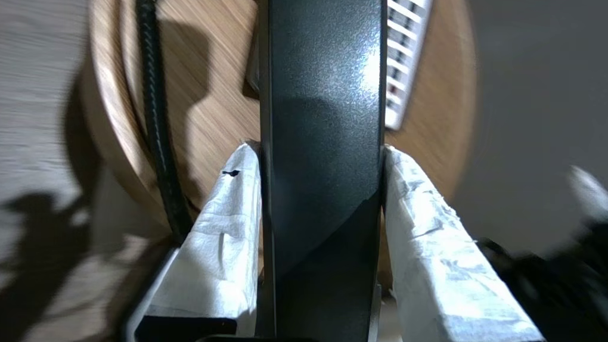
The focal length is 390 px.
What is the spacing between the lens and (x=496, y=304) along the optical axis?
0.253 ft

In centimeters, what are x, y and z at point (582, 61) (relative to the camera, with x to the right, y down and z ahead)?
(59.2, -23.4, 85.2)

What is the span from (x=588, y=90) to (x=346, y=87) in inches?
37.48

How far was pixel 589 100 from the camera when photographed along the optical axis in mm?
849

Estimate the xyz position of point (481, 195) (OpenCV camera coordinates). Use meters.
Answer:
(0.486, 0.067, 1.084)

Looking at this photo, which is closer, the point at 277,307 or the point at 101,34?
the point at 277,307

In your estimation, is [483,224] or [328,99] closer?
[328,99]

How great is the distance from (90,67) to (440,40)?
359mm

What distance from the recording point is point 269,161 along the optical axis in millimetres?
116

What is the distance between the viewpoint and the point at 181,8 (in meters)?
0.28

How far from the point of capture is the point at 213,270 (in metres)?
0.08

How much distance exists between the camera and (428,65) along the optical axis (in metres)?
0.44

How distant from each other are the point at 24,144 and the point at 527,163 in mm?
1110

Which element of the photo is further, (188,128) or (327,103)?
(188,128)

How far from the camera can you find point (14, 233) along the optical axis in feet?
2.30

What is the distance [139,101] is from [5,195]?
0.62m

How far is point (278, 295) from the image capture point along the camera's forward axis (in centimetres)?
12.4

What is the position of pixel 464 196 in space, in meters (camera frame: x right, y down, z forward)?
(0.454, 0.074, 1.120)

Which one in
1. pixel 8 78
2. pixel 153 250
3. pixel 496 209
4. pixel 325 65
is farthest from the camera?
pixel 496 209

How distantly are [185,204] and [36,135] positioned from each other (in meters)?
0.62

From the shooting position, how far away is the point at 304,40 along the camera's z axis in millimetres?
113

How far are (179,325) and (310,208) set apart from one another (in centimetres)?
5.7

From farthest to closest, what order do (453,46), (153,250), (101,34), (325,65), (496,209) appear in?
(496,209)
(153,250)
(453,46)
(101,34)
(325,65)
